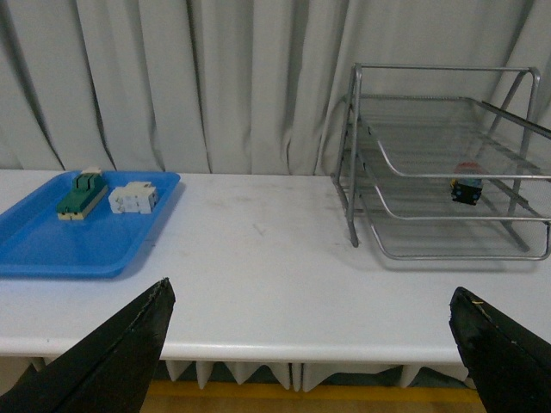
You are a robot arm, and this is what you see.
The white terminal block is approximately 0.083 meters in width.
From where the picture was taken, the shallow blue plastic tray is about 0.547 meters away.
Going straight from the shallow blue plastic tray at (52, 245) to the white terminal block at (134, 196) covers 0.150 meters.
